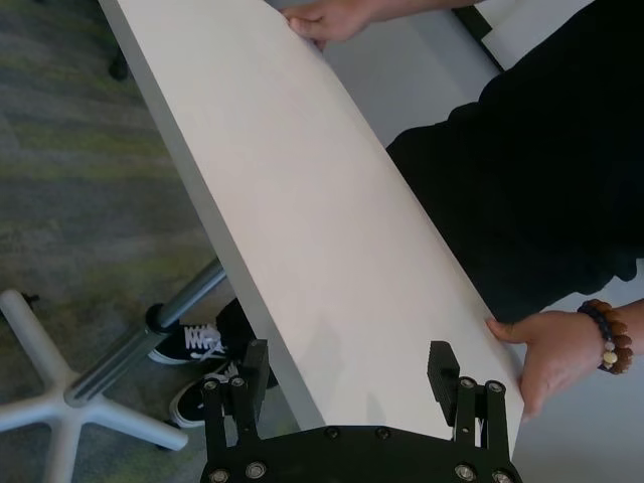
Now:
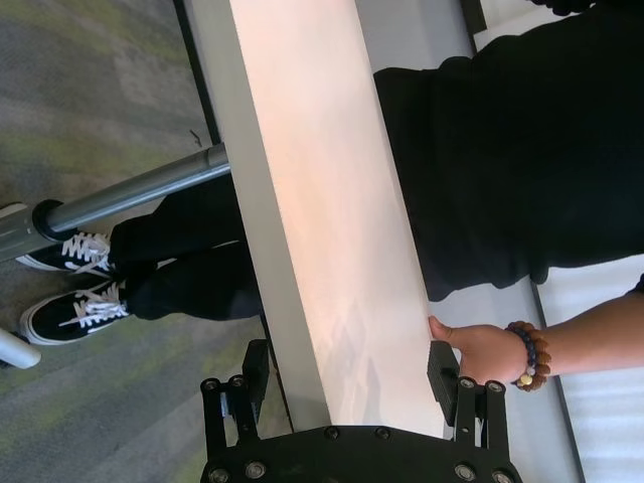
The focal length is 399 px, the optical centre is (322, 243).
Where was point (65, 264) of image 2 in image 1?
[191, 355]
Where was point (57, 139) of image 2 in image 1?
[162, 257]
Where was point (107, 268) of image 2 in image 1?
[222, 350]
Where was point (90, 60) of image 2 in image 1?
[170, 188]
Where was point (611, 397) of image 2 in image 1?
out of view
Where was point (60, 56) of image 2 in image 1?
[150, 193]
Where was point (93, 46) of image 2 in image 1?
[170, 176]
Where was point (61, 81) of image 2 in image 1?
[155, 211]
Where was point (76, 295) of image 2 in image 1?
[205, 379]
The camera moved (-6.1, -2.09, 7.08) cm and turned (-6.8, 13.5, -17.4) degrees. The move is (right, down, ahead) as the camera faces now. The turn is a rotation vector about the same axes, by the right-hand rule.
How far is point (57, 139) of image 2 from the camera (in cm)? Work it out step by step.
Match in image 1: (162, 257)
Lens distortion: small
With the camera's turn undone = (162, 257) rotated by (6.8, -13.5, 17.4) degrees = (49, 137)
Parallax in x = 49 - 57 = -8 px, too small to triangulate
Depth by eye: about 95.2 cm
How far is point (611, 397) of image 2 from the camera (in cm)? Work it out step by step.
Match in image 1: out of view, so can't triangulate
Depth by eye: about 120.1 cm
